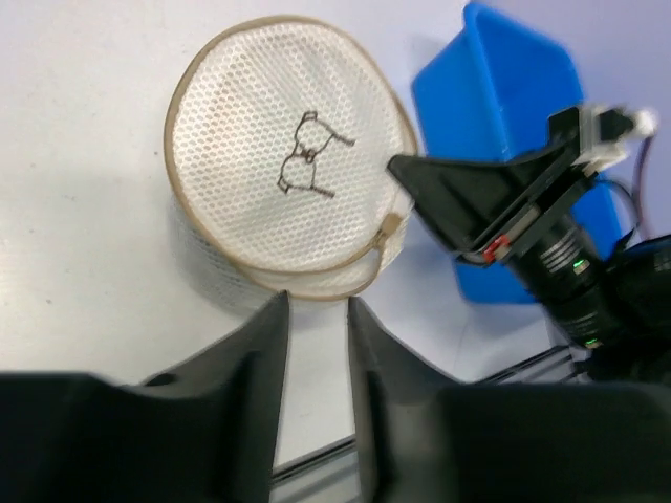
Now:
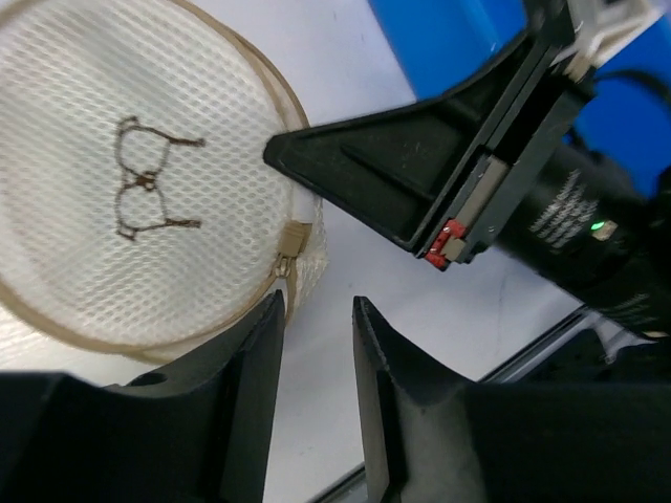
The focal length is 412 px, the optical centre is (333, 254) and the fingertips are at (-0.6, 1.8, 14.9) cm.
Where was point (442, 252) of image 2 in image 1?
[494, 253]
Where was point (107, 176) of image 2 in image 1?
[284, 143]
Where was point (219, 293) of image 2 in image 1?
[335, 249]
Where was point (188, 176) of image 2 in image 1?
[336, 161]
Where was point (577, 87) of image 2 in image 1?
[586, 180]
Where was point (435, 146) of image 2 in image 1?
[495, 191]
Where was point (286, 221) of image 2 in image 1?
[389, 211]
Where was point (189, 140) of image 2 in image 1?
[345, 139]
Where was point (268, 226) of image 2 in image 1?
[377, 211]
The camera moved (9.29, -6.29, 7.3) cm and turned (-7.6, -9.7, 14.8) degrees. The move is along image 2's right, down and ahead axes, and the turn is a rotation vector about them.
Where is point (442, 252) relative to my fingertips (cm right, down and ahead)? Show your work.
In image 1: (494, 253)
Lens distortion: small
Corrected for the turn = (494, 253) rotated by (7.6, 9.7, -14.8) degrees = (570, 141)
Shift in x = 570 − 442 = 128 px
Pixels from centre = 570 − 333 = 237 px
Depth = (focal length × move right − pixels from centre × move ahead) / shift = (412 × 9.29 − 237 × 7.3) / 128 = (3827.48 − 1730.1) / 128 = 2097.38 / 128 = 16.4 cm
Right of the camera = (x − centre x) × depth / focal length = (442 − 333) × 16.4 / 412 = 4.3 cm
Down from the camera = (y − centre y) × depth / focal length = (252 − 254) × 16.4 / 412 = -0.1 cm
From the fingertips = (right, down, depth) − fingertips = (4.3, -0.1, 16.4) − (-0.6, 1.8, 14.9) = (4.9, -1.9, 1.5) cm
Between the fingers? no
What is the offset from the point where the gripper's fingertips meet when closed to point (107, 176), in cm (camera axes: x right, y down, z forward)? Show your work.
In image 1: (284, 143)
Lens distortion: small
Corrected for the turn = (284, 143) rotated by (7.6, 9.7, -14.8) degrees = (318, 92)
Shift in x = 318 − 107 = 211 px
Pixels from centre = 318 − 333 = -15 px
Depth = (focal length × move right − pixels from centre × move ahead) / shift = (412 × 9.29 − (-15) × 7.3) / 211 = (3827.48 − (-109.5)) / 211 = 3936.98 / 211 = 18.7 cm
Right of the camera ≈ -10.4 cm
Down from the camera ≈ -3.6 cm
From the fingertips = (right, down, depth) − fingertips = (-10.4, -3.6, 18.7) − (-0.6, 1.8, 14.9) = (-9.8, -5.4, 3.8) cm
Between the fingers? no
